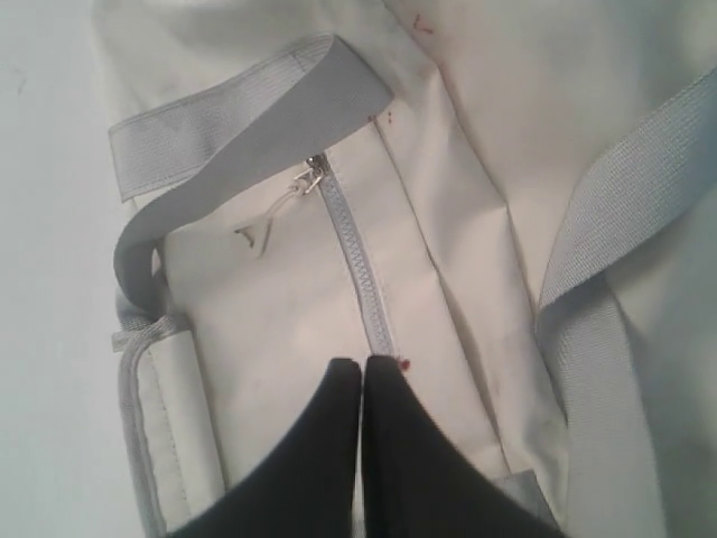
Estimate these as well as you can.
1. how far between the closed pocket zip at (355,262) and the spot at pixel (310,157)
I need it in metres.
0.060 meters
2. What distance is the spot at pixel (499,19) from the camera at, in metres?
0.224 meters
3. Tell me the distance between the camera and the closed pocket zip at (355,262). I need it in metres.
0.292 meters
4. which of the spot at pixel (65,276) and the spot at pixel (579,509) does the camera see from farther away
the spot at pixel (65,276)
5. From the camera's viewpoint, is the spot at pixel (310,157) closer in than the spot at pixel (474,494)?
no
6. Is the gap between the camera and the spot at pixel (456,219) smaller than 0.4 meters?
yes
7. how far away is the spot at pixel (706,188) from the camera in this shot
I need it in metres.
0.224 meters
